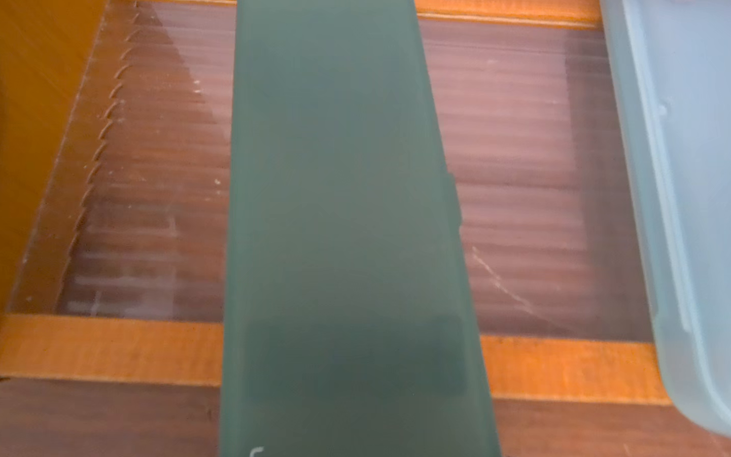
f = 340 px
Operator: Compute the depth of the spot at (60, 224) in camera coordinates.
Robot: ~0.148 meters
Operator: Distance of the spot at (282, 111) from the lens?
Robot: ~0.127 meters
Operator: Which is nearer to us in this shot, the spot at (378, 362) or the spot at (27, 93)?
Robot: the spot at (378, 362)
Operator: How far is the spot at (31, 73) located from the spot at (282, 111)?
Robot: ~0.103 meters
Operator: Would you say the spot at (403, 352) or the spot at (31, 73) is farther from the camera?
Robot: the spot at (31, 73)
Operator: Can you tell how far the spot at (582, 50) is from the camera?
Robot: ~0.180 meters
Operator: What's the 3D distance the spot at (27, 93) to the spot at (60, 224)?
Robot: ~0.047 meters
